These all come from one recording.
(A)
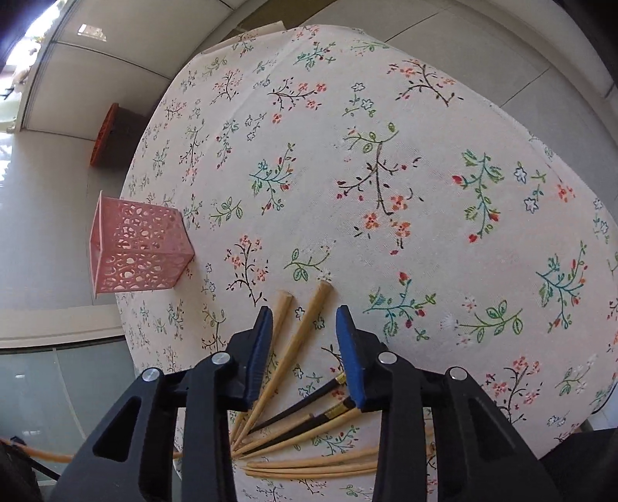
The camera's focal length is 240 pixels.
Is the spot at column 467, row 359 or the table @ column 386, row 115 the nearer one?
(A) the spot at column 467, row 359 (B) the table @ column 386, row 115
A
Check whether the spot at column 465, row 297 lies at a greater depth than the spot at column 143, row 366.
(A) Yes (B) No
B
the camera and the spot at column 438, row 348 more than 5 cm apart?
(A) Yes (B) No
A
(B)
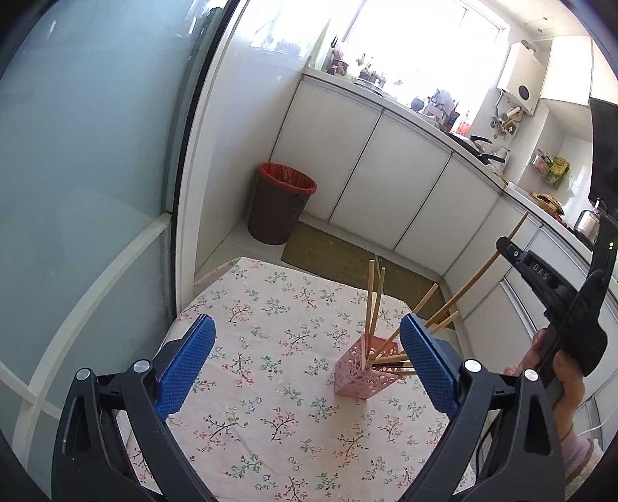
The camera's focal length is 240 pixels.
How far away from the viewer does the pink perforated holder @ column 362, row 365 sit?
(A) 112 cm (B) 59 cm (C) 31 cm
C
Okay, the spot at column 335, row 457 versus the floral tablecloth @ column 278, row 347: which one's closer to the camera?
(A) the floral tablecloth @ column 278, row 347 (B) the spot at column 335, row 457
B
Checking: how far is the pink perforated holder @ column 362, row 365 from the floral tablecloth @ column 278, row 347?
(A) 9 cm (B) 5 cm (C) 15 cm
C
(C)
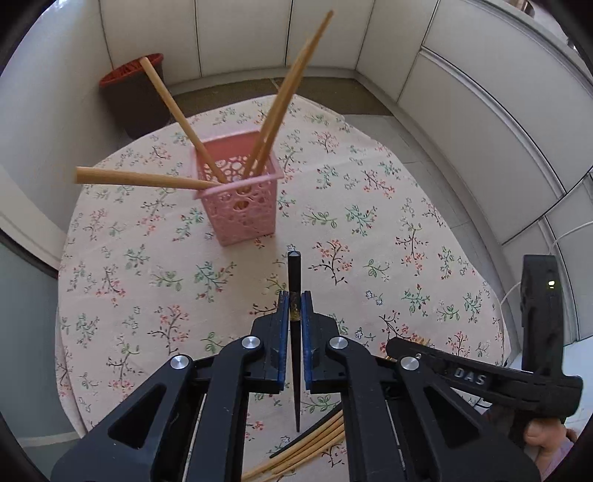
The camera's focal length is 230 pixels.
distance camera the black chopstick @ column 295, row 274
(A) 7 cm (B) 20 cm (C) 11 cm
C
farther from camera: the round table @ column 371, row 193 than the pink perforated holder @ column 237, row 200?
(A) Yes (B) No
A
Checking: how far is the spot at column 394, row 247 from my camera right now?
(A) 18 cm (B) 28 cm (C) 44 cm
B
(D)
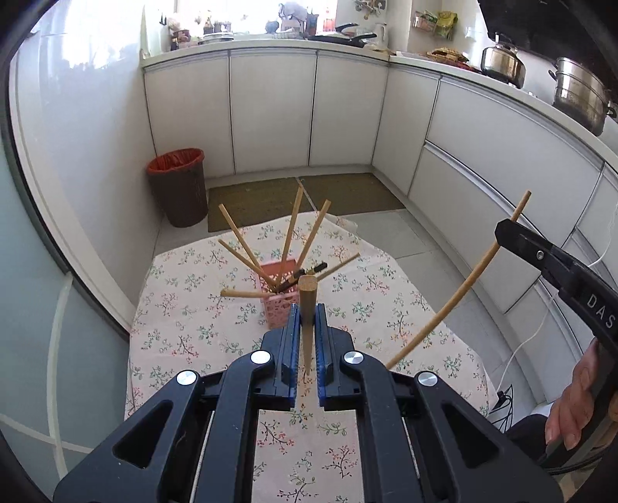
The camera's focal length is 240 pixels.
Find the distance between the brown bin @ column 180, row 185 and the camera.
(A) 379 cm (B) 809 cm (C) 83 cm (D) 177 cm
C
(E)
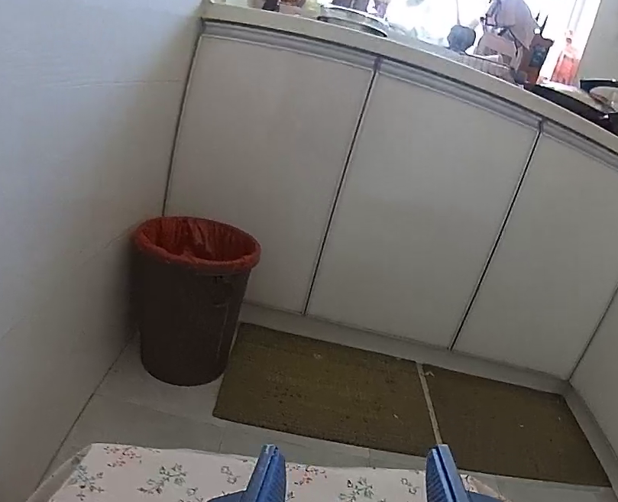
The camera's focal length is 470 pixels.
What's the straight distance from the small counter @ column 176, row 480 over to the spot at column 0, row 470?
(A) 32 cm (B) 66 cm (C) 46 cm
A
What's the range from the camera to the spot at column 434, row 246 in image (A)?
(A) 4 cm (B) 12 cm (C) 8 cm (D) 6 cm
B
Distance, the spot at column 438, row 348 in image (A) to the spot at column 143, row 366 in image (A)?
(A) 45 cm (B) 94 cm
A
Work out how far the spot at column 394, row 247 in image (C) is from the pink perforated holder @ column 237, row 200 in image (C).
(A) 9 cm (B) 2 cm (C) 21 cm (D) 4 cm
C
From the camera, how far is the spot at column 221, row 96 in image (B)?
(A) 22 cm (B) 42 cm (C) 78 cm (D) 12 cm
A
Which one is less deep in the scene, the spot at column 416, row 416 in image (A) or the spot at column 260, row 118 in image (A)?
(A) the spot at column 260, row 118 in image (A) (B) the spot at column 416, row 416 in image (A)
B
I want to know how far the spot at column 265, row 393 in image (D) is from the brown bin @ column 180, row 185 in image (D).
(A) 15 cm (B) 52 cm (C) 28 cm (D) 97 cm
D
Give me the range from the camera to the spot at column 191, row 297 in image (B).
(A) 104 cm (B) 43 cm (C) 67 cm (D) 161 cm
B
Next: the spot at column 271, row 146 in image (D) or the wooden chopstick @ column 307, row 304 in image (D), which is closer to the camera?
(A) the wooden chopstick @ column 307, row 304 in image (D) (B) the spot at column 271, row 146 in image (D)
A
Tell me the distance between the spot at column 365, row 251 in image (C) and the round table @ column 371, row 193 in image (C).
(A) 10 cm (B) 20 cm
A
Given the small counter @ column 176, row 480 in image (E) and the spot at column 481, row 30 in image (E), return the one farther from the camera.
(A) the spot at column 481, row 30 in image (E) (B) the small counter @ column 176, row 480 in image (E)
A
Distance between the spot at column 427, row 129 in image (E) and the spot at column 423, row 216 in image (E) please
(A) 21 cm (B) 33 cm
A
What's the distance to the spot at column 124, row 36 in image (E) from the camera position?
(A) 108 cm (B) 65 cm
B
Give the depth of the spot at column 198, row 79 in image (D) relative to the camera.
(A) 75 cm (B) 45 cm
A
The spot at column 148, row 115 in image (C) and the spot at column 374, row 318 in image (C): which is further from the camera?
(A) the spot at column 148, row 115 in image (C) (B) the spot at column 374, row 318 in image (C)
A
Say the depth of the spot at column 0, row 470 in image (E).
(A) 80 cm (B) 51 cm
B
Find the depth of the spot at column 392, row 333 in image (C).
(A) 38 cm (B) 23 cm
B
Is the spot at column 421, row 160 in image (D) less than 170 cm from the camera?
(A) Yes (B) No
A
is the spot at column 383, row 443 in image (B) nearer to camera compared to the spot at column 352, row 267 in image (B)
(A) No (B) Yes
B
